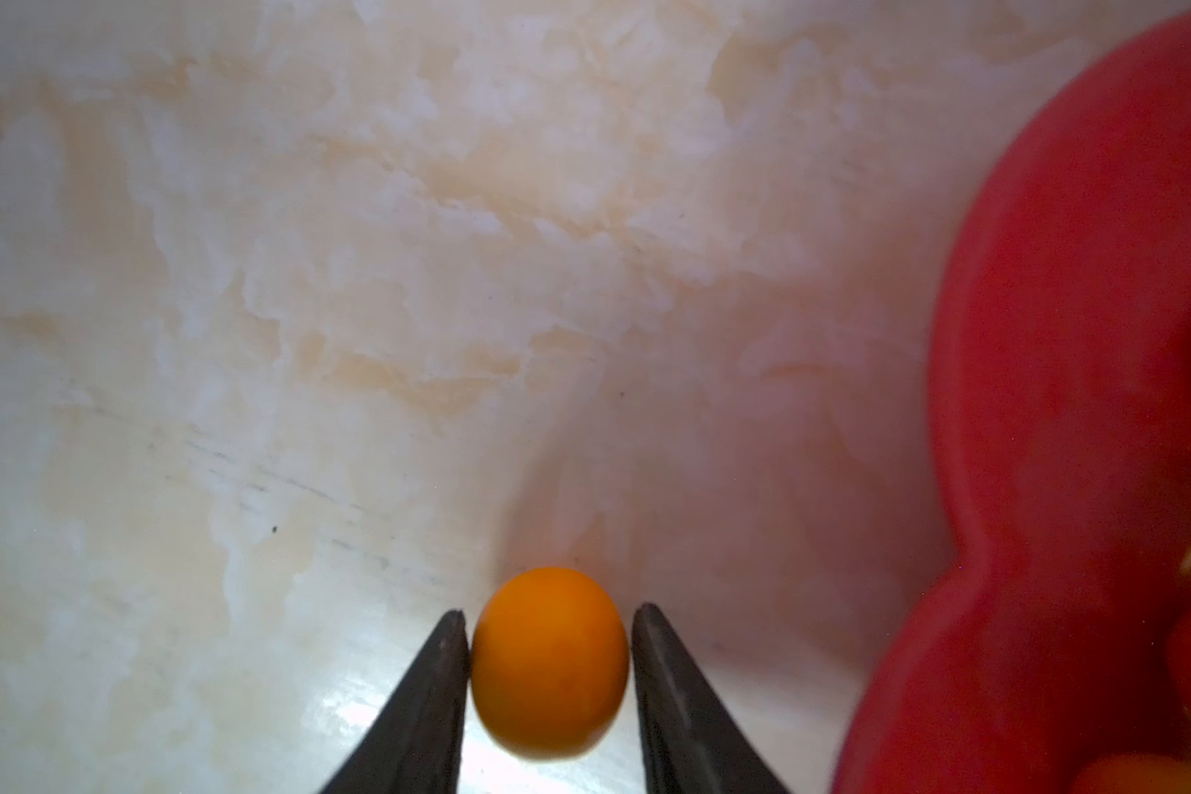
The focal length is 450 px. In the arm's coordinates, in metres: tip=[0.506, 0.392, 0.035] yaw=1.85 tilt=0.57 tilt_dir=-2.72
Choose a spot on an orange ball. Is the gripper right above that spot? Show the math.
Orange ball: pixel (548, 663)
Going straight down, the gripper lands at: (546, 631)
Error right in the picture ≈ 0.001 m
Error up in the picture ≈ 0.001 m
Picture right, in the arm's axes = (cos(yaw), sin(yaw)) = (cos(1.85), sin(1.85)) = (-0.276, 0.961)
Picture up, in the arm's axes = (-sin(yaw), cos(yaw)) = (-0.961, -0.276)
Move = error right * picture right + error up * picture up = 0.001 * (-0.276, 0.961) + 0.001 * (-0.961, -0.276) = (-0.001, 0.001) m
Target = tip + move = (0.506, 0.392) + (-0.001, 0.001) = (0.505, 0.393) m
Length of the move = sqrt((-0.001)^2 + 0.001^2) = 0.001 m
Lined up (within 0.02 m)? 0.001 < 0.02, so yes
